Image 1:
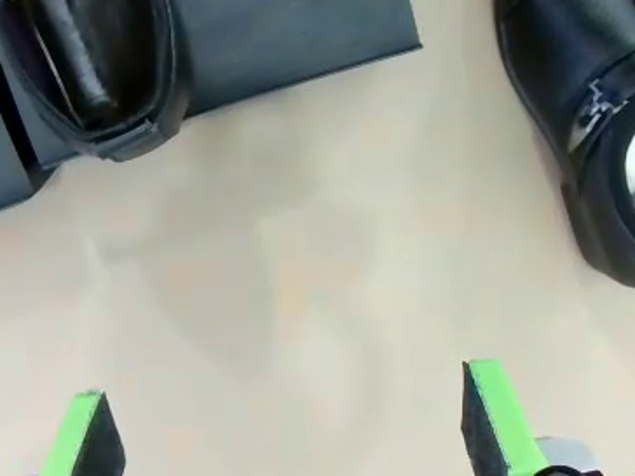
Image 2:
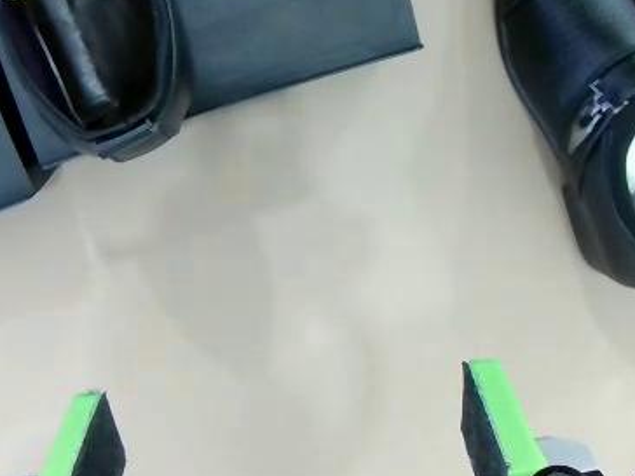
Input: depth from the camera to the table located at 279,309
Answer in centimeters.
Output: 39.6 cm.
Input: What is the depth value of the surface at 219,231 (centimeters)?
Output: 38.5 cm.
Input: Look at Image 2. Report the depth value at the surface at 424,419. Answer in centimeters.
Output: 41.7 cm.
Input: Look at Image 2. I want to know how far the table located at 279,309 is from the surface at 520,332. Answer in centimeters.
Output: 16.6 cm.
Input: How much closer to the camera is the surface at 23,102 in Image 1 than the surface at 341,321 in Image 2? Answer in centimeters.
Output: 10.7 cm.
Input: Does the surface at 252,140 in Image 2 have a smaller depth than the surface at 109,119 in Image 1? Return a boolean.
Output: False
